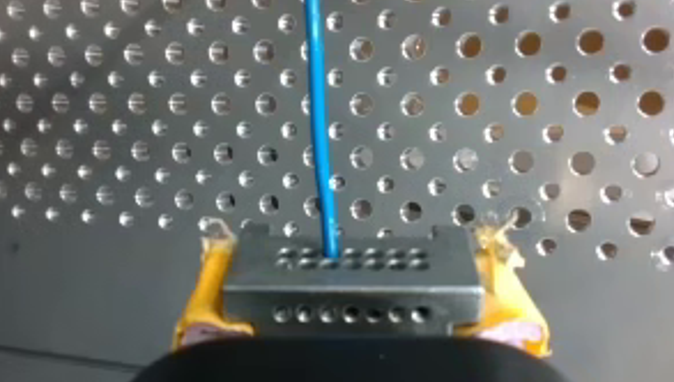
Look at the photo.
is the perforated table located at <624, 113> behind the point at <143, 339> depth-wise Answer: No.
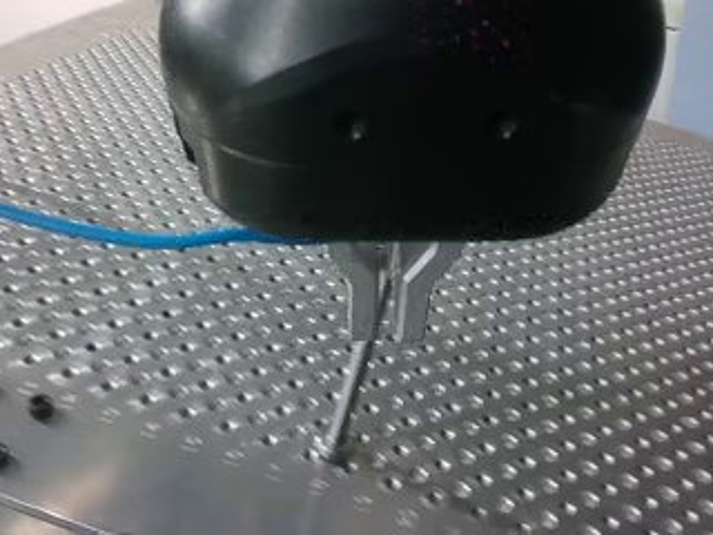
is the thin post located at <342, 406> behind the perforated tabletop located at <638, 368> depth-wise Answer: No.
